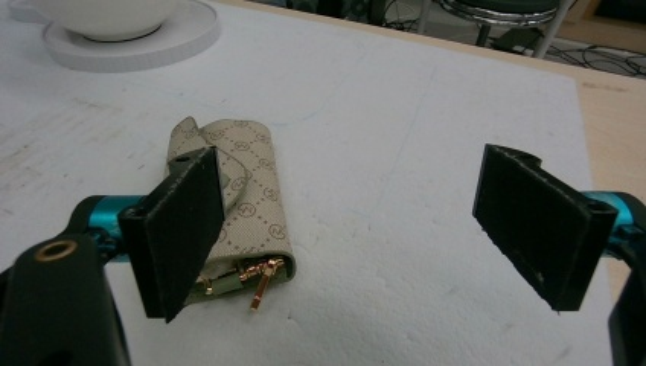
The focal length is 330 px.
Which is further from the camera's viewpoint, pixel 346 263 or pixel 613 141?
pixel 613 141

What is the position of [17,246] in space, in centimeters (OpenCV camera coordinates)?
(-15.4, 3.2, 16.6)

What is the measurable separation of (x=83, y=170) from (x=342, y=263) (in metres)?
0.17

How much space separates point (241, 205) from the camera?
0.16 meters

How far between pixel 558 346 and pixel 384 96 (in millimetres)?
205

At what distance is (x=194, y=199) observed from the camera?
0.280 ft

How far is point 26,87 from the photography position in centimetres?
27.4

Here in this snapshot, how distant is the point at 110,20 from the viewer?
11.06 inches

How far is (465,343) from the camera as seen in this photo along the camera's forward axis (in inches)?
5.59

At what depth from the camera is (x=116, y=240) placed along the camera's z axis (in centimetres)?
7.4

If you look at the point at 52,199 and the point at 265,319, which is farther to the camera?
the point at 52,199

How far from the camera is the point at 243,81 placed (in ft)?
0.95

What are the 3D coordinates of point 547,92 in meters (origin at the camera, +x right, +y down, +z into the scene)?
(0.203, -0.081, 0.296)

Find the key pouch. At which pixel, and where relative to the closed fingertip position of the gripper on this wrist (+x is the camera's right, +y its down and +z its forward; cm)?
[247, 203], offset (-4.5, 0.4, 4.8)

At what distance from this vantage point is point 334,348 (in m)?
0.14

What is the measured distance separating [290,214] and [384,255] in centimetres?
5.7

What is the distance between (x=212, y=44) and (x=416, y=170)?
25.2 cm

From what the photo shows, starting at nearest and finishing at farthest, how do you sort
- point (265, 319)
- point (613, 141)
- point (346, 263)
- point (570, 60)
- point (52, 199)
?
point (265, 319)
point (346, 263)
point (52, 199)
point (613, 141)
point (570, 60)
